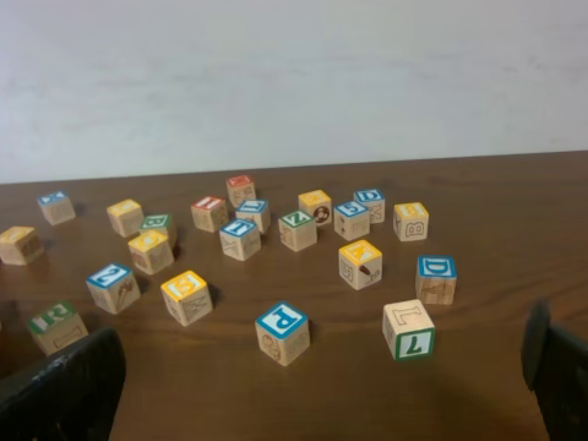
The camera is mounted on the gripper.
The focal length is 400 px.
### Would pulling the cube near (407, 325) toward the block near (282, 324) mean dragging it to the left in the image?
Yes

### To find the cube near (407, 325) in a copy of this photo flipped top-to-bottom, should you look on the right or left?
Right

